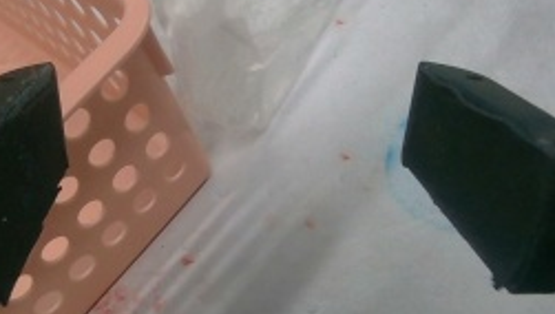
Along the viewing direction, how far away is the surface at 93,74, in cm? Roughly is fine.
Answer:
11
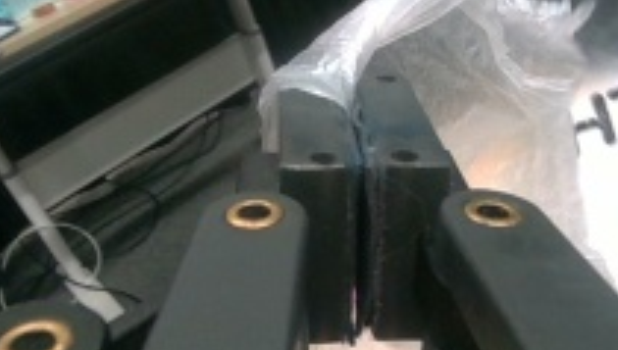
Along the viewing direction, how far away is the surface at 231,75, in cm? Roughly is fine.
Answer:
185
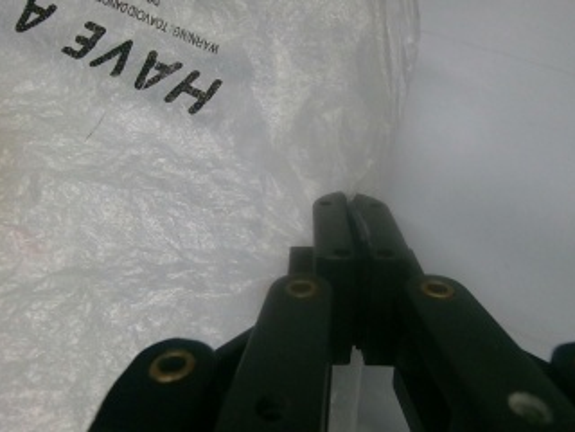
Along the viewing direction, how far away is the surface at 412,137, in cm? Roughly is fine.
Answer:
13
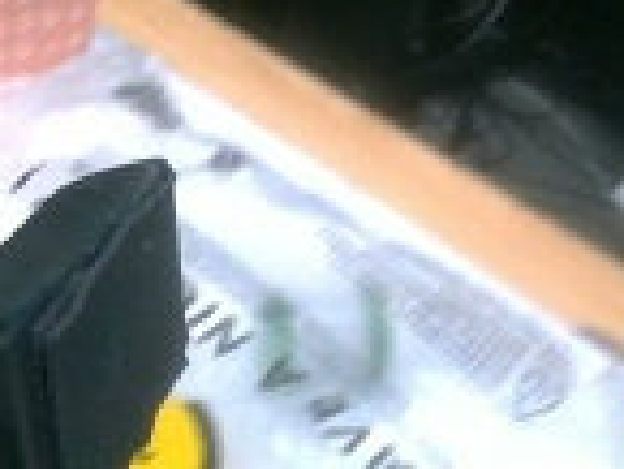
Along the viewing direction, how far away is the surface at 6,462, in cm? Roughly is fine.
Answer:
7
